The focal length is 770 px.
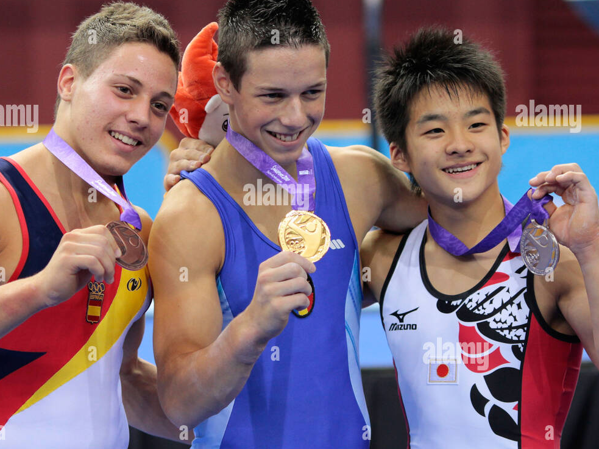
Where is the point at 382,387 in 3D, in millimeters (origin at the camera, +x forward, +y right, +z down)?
(3749, 403, 792)

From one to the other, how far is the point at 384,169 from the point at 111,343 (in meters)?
0.94

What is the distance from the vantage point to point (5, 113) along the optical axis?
8574 millimetres

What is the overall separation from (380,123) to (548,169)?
13.6 ft

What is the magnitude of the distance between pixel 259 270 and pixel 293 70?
515 millimetres

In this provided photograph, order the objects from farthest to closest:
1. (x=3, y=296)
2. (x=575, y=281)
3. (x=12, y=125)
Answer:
(x=12, y=125) > (x=575, y=281) > (x=3, y=296)

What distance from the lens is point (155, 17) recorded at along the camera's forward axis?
2125mm

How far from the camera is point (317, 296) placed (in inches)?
81.8

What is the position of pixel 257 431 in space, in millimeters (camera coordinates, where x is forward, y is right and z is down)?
(2025, -111, 548)

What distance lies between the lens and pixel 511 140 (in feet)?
19.3

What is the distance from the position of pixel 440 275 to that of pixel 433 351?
21 centimetres

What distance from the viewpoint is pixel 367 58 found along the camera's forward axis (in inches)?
187

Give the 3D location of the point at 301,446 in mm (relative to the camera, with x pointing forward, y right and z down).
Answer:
(2015, 5, 582)

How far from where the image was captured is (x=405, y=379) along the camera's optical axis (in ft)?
7.10

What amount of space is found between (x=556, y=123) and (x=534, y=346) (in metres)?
5.72

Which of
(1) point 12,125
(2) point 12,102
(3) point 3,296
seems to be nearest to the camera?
(3) point 3,296

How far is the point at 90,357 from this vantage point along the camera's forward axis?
6.55ft

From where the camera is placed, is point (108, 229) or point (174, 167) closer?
point (108, 229)

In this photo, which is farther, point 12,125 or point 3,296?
point 12,125

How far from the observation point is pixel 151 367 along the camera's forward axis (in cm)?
244

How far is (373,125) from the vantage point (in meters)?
4.52

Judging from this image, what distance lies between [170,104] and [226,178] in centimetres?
27

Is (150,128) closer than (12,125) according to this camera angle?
Yes
